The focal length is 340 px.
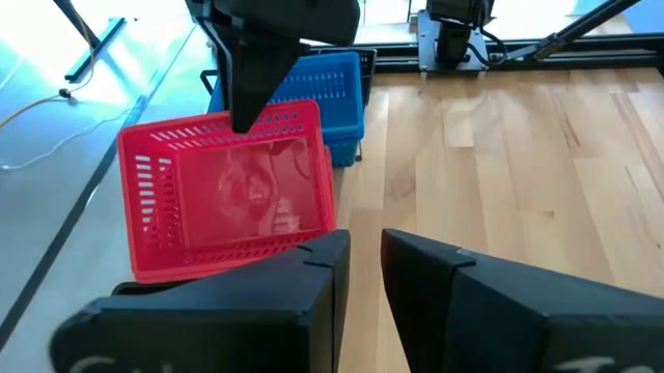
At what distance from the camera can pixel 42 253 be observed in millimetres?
576

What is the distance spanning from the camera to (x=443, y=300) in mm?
61

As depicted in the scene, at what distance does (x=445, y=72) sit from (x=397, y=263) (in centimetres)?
66.8

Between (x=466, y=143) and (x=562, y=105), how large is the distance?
0.213 m

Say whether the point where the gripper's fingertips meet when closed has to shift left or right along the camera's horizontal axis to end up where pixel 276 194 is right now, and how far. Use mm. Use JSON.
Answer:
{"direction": "left", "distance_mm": 66}

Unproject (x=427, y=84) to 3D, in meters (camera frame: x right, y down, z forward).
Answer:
(0.197, -0.224, 0.706)

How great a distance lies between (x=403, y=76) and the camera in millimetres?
736

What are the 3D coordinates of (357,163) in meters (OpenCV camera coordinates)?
(0.040, -0.048, 0.592)

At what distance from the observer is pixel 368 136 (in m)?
0.632

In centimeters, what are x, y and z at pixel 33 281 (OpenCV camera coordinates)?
(-49.1, 14.8, 54.2)

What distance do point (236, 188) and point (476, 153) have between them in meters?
0.425

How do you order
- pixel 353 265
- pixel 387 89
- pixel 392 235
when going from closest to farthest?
pixel 392 235, pixel 353 265, pixel 387 89

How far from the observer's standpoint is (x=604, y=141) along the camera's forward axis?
559 millimetres

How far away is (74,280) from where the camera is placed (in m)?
0.533

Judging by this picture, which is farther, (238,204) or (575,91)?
(575,91)

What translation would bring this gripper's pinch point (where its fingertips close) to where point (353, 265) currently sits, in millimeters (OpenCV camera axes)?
(16, 87, 366)

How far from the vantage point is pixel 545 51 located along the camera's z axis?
66.5cm

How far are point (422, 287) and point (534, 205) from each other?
0.513m

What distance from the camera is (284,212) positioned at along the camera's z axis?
321 millimetres

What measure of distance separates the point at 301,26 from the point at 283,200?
169 mm

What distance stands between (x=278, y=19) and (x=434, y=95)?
55.6 cm

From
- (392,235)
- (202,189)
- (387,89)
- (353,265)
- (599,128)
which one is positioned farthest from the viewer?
(387,89)

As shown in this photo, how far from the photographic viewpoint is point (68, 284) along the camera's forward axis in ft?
1.740

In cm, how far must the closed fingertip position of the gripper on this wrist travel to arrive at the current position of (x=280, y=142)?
22.7

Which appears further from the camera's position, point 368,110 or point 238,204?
point 368,110

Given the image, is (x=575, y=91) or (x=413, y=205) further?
(x=575, y=91)

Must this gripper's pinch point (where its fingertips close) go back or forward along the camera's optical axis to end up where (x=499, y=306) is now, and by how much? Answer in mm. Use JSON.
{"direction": "back", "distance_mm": 60}
